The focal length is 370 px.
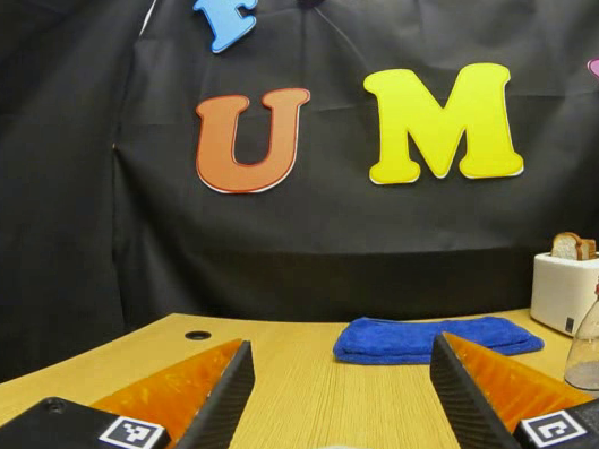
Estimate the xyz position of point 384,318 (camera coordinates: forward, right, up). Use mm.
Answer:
(699, 169, -223)

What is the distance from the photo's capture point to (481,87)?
0.624 m

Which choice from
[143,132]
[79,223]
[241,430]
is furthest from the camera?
[143,132]

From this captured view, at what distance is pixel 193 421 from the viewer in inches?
3.58

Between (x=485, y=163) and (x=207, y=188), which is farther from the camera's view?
(x=207, y=188)

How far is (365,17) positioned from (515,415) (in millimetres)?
904

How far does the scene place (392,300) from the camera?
0.690m

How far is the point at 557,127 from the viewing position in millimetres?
574

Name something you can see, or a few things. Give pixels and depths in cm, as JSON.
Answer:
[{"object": "white toaster", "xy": [575, 291], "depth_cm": 43.5}, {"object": "wooden table", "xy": [302, 391], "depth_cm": 42.6}, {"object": "folded blue towel", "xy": [388, 344], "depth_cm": 52.4}]

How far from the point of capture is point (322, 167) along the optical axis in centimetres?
73.6

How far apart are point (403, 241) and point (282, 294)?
282 mm

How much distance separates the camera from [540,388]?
0.087m

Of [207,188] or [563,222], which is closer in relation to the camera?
[563,222]

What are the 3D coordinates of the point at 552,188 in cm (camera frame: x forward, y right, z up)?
(58.5, 50.3, 7.2)

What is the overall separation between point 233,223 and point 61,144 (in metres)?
0.478

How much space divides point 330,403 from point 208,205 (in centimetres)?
55.5

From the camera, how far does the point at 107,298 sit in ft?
2.553

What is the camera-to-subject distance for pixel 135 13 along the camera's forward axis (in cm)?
85.0
